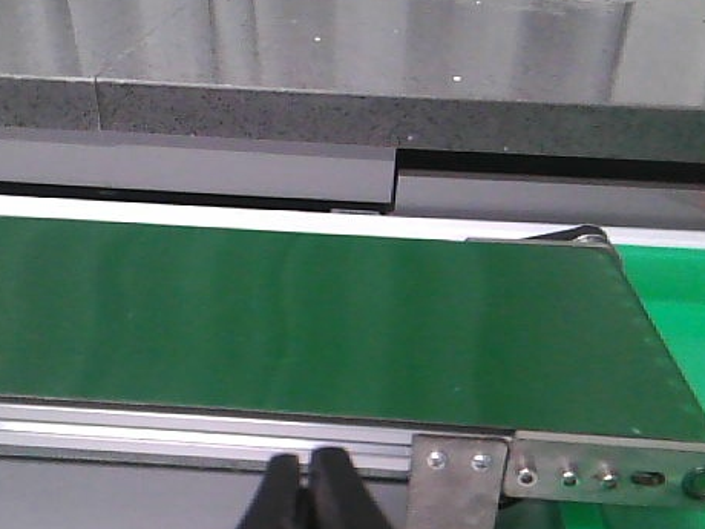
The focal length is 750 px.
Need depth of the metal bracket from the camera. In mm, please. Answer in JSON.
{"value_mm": 275}
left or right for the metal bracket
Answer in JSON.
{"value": "right"}
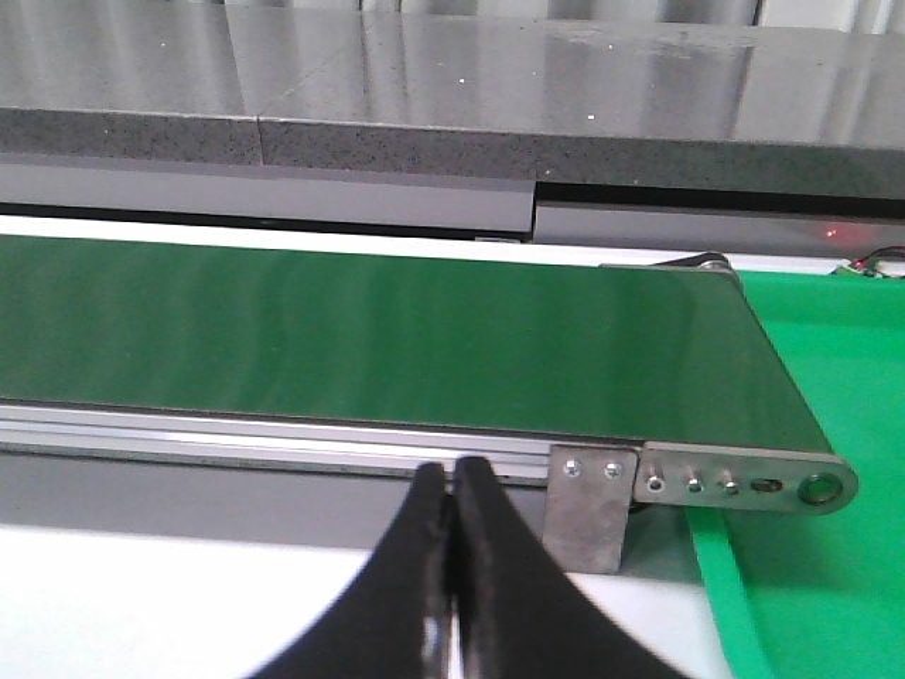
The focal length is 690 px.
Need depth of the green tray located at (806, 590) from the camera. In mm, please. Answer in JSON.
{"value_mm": 294}
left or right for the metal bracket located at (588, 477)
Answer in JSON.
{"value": "right"}
